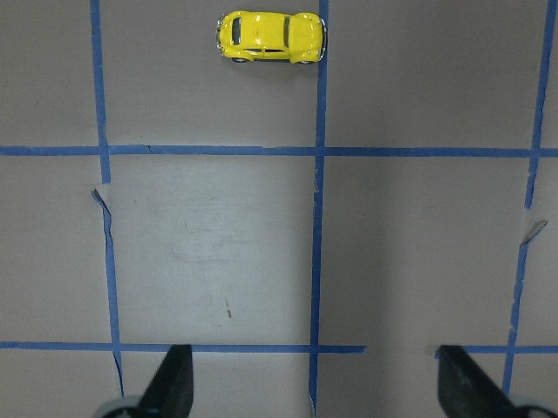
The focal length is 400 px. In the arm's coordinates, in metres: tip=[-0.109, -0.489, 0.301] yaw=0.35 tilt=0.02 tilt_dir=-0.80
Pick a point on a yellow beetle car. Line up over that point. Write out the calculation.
Yellow beetle car: pixel (248, 35)
Where the gripper would land: (292, 225)
Offset right in the picture ≈ -0.041 m
Offset up in the picture ≈ 0.199 m
Picture right, in the arm's axes = (cos(yaw), sin(yaw)) = (cos(0.35), sin(0.35)) = (0.939, 0.343)
Picture up, in the arm's axes = (-sin(yaw), cos(yaw)) = (-0.343, 0.939)
Move = offset right × picture right + offset up × picture up = -0.041 × (0.939, 0.343) + 0.199 × (-0.343, 0.939) = (-0.107, 0.173) m
Goal = tip + move = (-0.109, -0.489) + (-0.107, 0.173) = (-0.216, -0.316) m
Length of the move = √((-0.107)² + 0.173²) = 0.203 m
Lined up before moving (within 0.02 m)? 0.203 ≥ 0.02, so no
